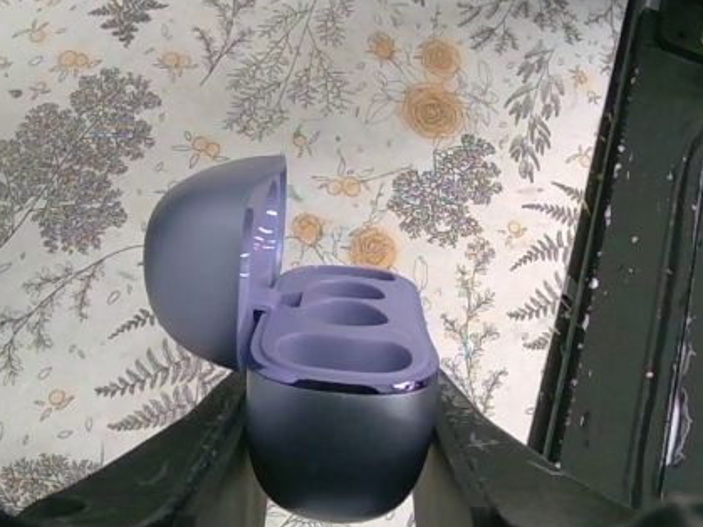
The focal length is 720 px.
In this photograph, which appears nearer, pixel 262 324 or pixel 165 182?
pixel 262 324

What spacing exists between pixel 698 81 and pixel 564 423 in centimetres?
26.9

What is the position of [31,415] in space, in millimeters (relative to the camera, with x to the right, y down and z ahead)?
(-160, 76, 356)

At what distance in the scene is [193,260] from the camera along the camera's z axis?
11.6 centimetres

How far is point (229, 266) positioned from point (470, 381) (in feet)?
0.999

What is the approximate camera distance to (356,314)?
0.392 feet

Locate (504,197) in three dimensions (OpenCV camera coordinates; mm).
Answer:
(94, -41, 447)

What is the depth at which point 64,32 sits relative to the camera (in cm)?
43.8

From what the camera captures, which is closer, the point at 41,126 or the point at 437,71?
the point at 41,126

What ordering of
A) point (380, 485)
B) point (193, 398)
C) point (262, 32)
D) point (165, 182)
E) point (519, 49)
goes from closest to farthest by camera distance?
point (380, 485) → point (193, 398) → point (165, 182) → point (262, 32) → point (519, 49)

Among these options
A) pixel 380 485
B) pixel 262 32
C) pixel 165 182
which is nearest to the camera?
pixel 380 485

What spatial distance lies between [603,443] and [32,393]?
0.306 meters

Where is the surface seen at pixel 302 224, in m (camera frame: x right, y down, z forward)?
(-0.028, -0.022, 0.418)

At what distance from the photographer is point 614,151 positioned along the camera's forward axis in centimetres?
47.4

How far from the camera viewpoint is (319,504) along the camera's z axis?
100 millimetres

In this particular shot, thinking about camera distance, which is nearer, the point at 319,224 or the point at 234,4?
the point at 319,224

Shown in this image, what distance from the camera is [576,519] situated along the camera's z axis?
0.070 metres

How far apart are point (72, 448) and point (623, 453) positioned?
0.294 m

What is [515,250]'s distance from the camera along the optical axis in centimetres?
43.4

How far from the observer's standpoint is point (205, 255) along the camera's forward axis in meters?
0.116

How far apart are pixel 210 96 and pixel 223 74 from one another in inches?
0.71

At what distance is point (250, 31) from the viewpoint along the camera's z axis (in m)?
0.461

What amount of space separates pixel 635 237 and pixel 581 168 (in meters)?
0.055
